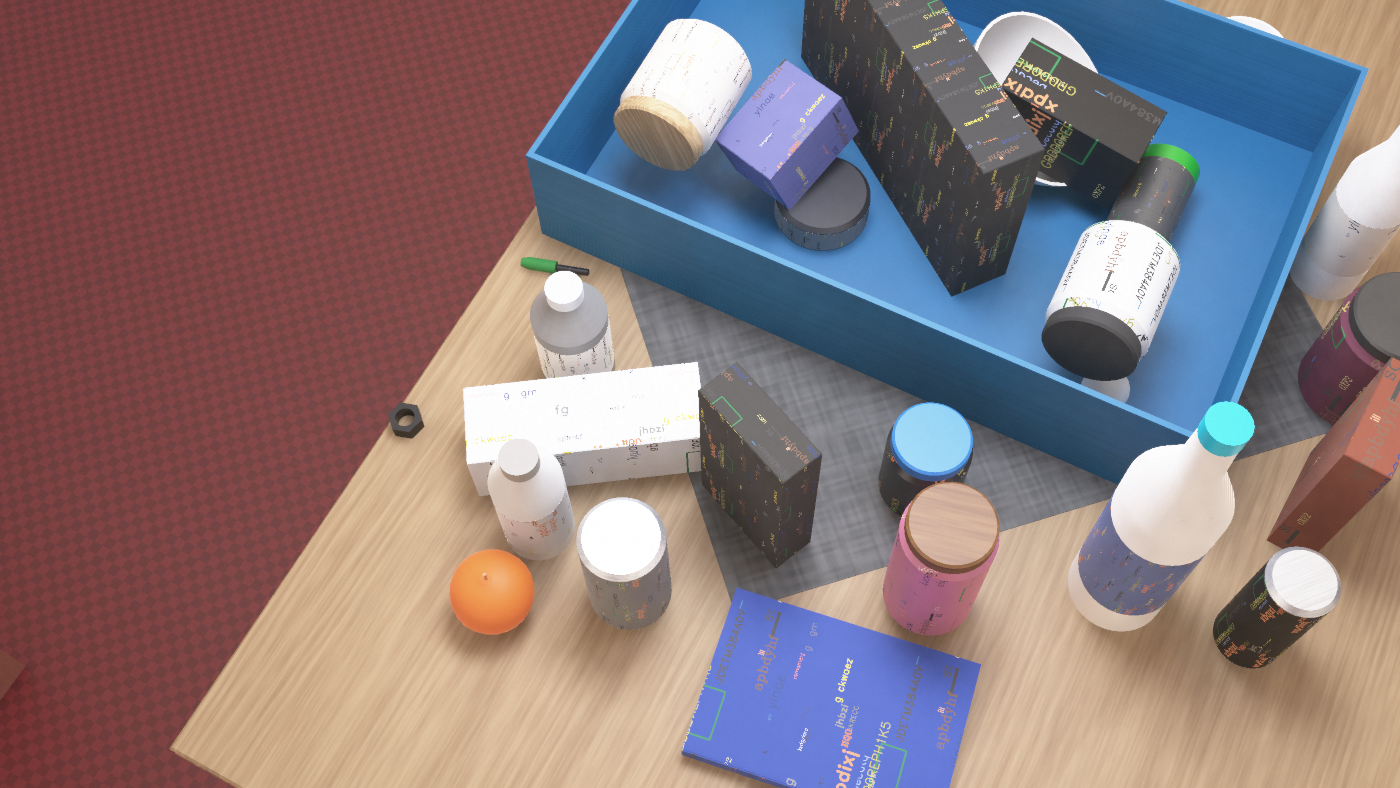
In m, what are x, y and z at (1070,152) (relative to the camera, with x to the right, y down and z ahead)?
(0.319, -0.208, 1.269)

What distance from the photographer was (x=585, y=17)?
93.19 inches

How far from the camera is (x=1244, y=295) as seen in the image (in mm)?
1294

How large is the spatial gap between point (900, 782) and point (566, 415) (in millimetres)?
383

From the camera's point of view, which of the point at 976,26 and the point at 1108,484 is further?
the point at 976,26

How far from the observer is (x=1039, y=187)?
1.349 m

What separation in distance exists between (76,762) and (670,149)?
46.00 inches

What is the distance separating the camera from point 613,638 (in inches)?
45.97

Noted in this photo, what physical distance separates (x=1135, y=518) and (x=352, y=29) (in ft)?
5.708

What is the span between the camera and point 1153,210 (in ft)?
4.159

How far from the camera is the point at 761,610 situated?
1159mm

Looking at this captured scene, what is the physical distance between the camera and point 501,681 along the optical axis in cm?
115.3

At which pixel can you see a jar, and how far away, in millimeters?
(682, 94), 1221 millimeters

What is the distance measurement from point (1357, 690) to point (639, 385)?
607 millimetres

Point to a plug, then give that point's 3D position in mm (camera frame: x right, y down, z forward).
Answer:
[550,266], at (-133, -113, 1311)

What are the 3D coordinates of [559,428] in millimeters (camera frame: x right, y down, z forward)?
(-112, 28, 1176)

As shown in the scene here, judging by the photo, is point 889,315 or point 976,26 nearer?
point 889,315

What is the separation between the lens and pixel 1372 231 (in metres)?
1.195

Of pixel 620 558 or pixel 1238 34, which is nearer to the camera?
pixel 620 558
